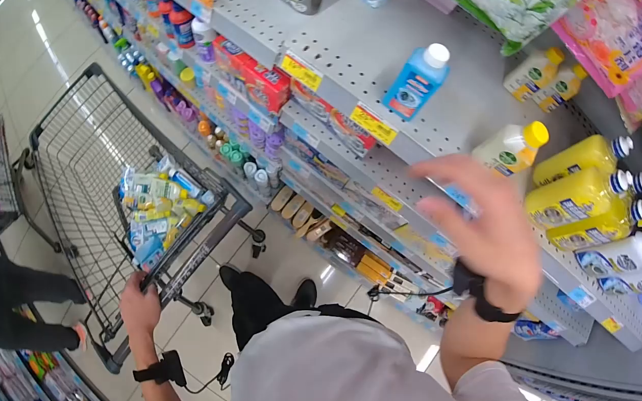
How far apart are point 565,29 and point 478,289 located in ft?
1.188

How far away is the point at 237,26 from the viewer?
1.747 ft

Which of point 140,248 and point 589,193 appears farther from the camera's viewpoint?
point 140,248

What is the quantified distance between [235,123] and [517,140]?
964mm

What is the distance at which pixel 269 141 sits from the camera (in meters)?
1.038

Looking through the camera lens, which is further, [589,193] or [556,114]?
[556,114]

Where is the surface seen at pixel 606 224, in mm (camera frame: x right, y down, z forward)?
(427, 51, 328)

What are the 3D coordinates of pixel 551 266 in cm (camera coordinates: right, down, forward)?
(43.0, 13.9, 47.1)

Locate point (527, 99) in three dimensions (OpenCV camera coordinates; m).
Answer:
(0.419, -0.204, 0.515)

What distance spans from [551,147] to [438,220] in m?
0.469

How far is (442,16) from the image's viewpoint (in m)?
0.550

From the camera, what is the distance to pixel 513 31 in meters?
0.301

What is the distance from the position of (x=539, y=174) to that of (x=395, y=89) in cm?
31.5

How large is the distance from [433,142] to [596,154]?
28.0 centimetres

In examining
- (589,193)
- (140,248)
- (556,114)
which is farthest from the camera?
(140,248)

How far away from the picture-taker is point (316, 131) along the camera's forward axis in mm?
724

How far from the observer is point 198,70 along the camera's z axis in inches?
33.79

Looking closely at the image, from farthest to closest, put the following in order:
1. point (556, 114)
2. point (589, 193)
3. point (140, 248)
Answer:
1. point (140, 248)
2. point (556, 114)
3. point (589, 193)

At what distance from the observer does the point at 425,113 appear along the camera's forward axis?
0.481 m

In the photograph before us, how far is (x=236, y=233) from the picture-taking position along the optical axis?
4.940 feet

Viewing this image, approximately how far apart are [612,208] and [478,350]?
29.2cm

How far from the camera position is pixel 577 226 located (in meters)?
0.382
